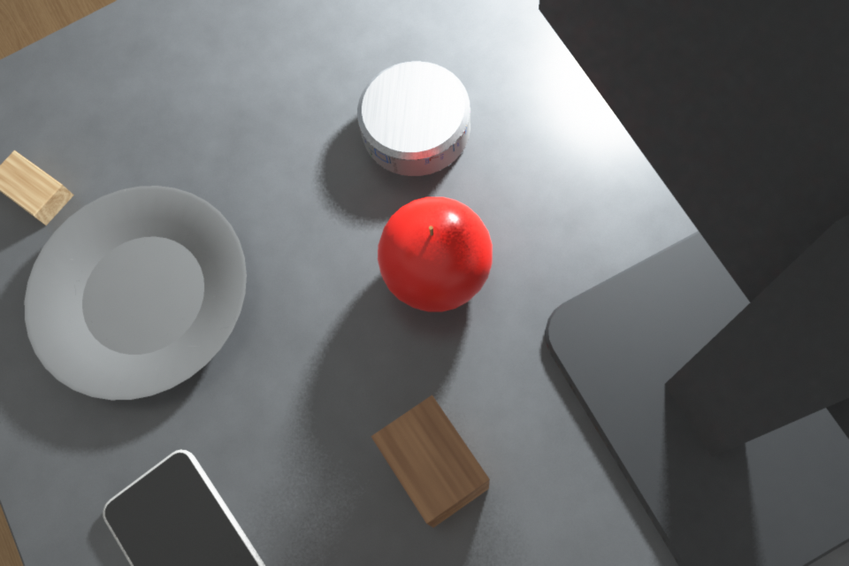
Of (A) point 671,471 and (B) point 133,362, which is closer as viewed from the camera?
(A) point 671,471

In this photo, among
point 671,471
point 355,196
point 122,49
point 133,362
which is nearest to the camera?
point 671,471

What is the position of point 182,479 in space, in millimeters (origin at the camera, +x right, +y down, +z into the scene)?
(-164, 133, 528)

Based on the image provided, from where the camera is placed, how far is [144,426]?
21.67 inches

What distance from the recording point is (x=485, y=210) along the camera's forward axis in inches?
23.13

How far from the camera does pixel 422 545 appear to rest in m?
0.51

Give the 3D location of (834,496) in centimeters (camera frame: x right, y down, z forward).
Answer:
(26.0, 13.5, 49.4)

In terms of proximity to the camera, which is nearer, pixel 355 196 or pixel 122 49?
pixel 355 196

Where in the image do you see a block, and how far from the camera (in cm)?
(432, 462), 46.2 cm

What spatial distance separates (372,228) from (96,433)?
0.25 m

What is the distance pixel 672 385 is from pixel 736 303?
0.08 m

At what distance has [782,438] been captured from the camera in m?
0.51

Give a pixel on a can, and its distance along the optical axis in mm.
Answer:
[414,118], 578 mm

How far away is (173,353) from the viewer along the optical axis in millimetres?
558

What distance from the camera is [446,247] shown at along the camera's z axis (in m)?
0.50

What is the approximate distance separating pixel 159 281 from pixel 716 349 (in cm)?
39.3

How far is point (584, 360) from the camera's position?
53.4cm

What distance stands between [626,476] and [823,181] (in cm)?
26.1

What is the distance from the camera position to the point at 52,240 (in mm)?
584
